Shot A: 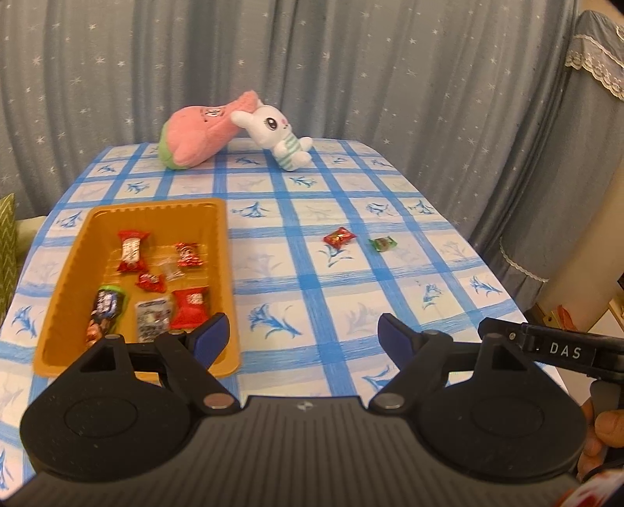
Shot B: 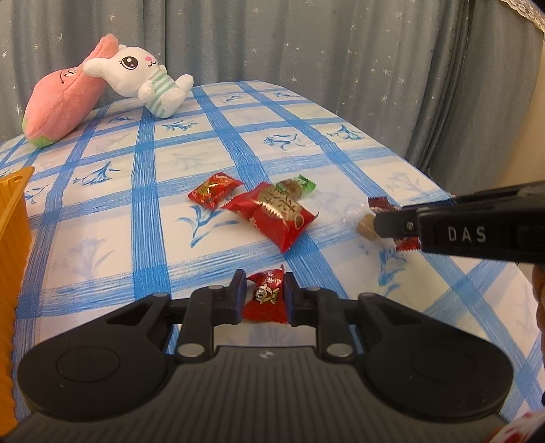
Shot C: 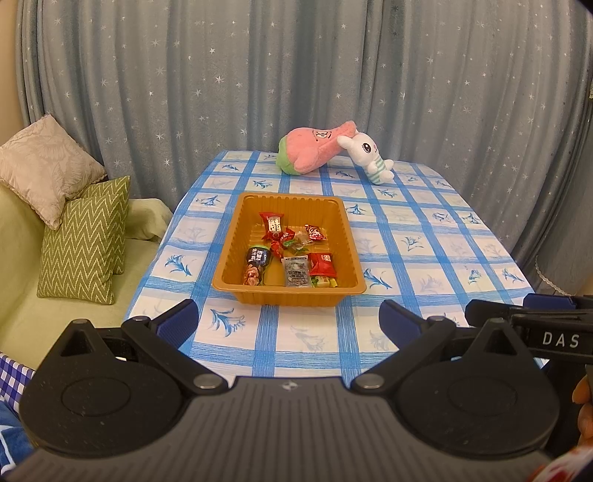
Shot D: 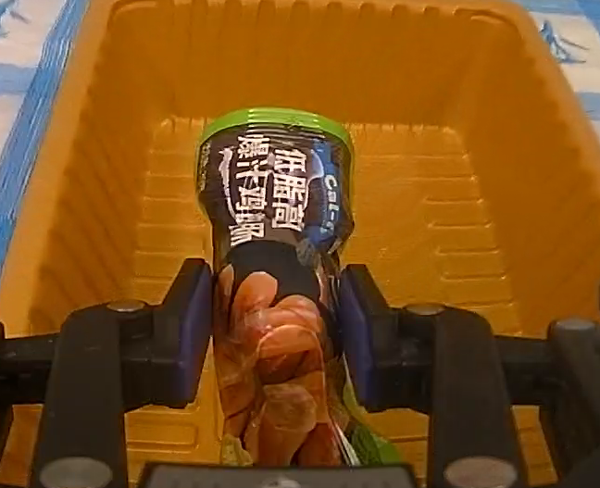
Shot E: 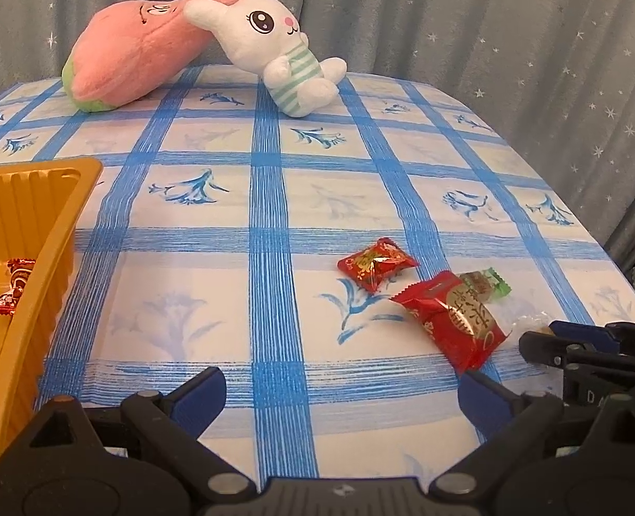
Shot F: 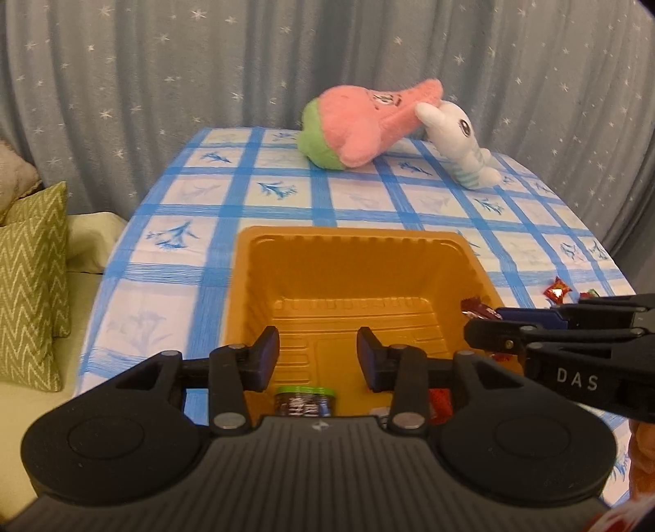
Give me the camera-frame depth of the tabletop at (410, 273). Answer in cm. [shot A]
Roughly 43.6 centimeters.
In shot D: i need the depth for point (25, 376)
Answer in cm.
I'd estimate 9.5 centimeters.
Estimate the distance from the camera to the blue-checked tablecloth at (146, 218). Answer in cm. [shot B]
Roughly 21.4 centimeters from the viewpoint.
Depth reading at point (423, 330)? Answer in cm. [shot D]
I'd estimate 10.6 centimeters.
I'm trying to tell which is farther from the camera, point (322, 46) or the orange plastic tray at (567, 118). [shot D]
Point (322, 46), it's more distant.
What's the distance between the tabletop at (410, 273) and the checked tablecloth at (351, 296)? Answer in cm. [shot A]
About 11.7 centimeters.
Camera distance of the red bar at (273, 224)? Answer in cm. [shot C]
Estimated at 54.8 centimeters.
